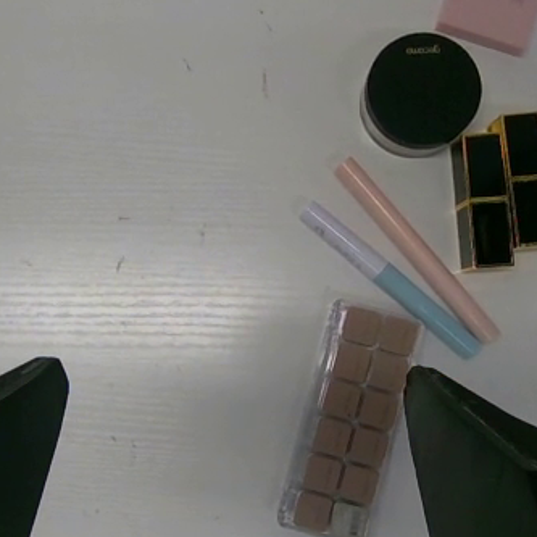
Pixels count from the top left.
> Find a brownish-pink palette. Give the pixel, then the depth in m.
column 355, row 420, 0.347 m
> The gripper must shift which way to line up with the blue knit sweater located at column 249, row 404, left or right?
Not in frame.
